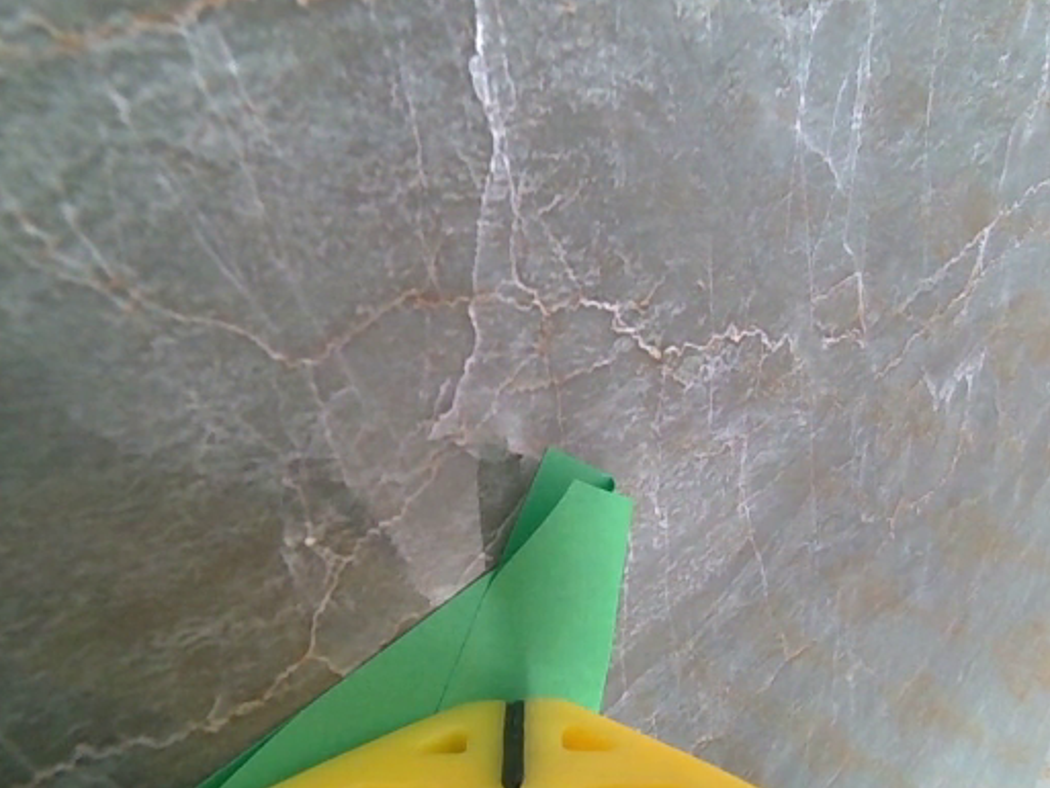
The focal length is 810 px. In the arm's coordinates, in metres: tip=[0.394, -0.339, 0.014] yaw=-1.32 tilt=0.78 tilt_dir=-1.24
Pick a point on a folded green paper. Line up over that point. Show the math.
Folded green paper: at (551, 604)
Spot straight below the gripper: (498, 731)
Gap right in the picture ≈ 0.007 m
Gap up in the picture ≈ 0.016 m
Picture right, in the arm's axes = (cos(yaw), sin(yaw)) = (cos(-1.32), sin(-1.32)) = (0.248, -0.969)
Picture up, in the arm's axes = (-sin(yaw), cos(yaw)) = (0.969, 0.248)
Move = gap right · picture right + gap up · picture up = 0.007 · (0.248, -0.969) + 0.016 · (0.969, 0.248) = (0.017, -0.003) m
Target = tip + move = (0.394, -0.339) + (0.017, -0.003) = (0.411, -0.342) m
Distance to move = √(0.017² + (-0.003)²) = 0.017 m
Lined up before the move (within 0.02 m)? 0.017 < 0.02, so yes
